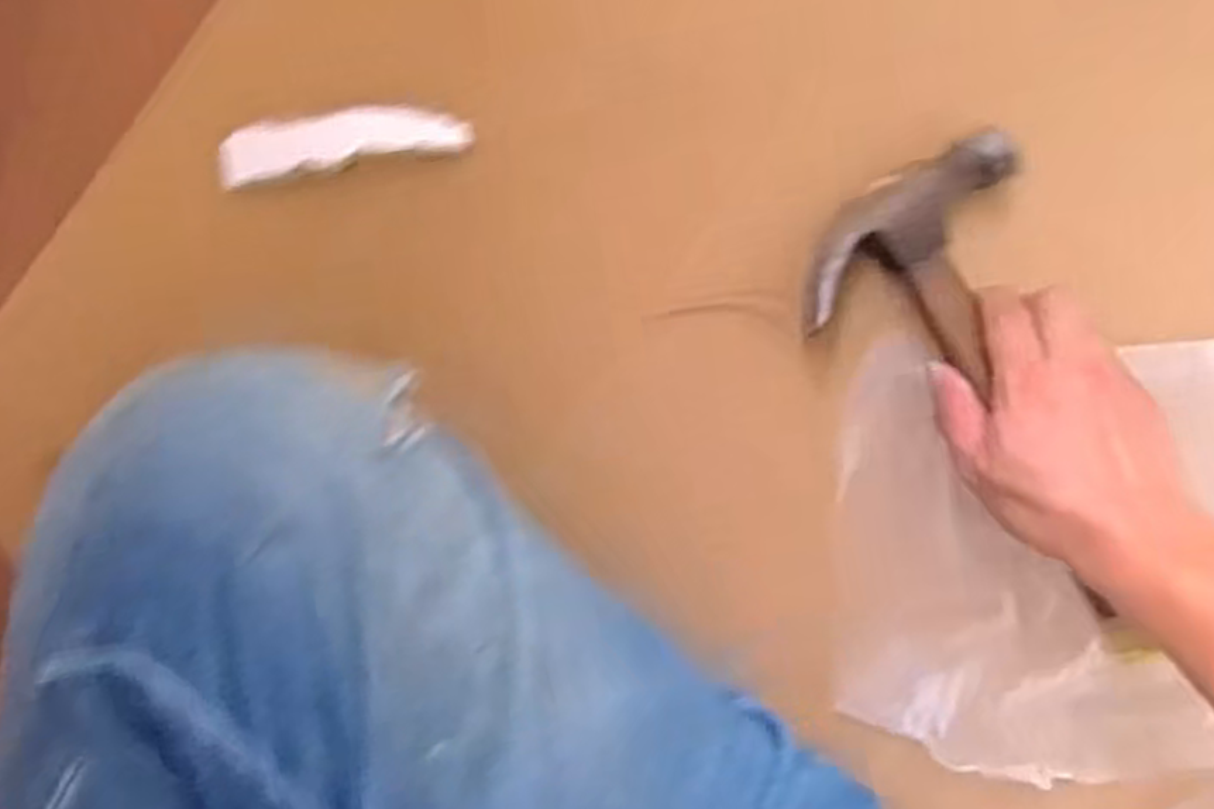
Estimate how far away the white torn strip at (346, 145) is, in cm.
57.2
